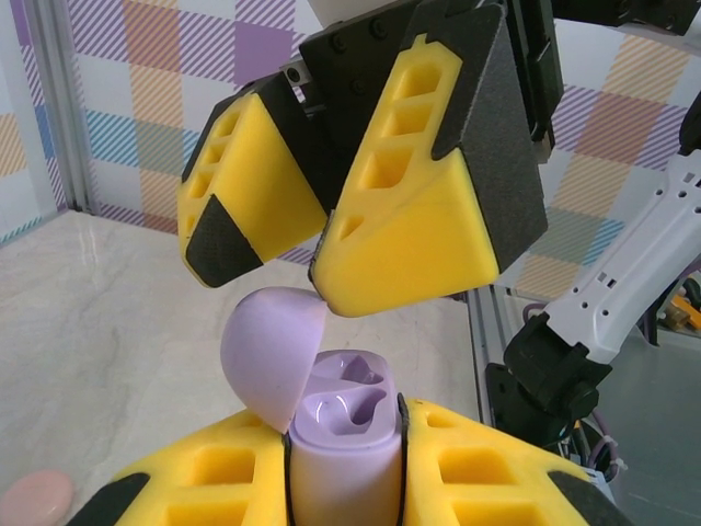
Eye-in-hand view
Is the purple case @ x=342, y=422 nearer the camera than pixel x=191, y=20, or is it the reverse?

That would be the purple case @ x=342, y=422.

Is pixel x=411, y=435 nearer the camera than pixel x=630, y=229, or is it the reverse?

That would be pixel x=411, y=435.

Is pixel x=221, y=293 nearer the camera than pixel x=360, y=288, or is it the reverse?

That would be pixel x=360, y=288.

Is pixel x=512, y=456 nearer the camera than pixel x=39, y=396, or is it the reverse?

That would be pixel x=512, y=456.

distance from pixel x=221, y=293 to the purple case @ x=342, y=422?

Roughly 579 mm.

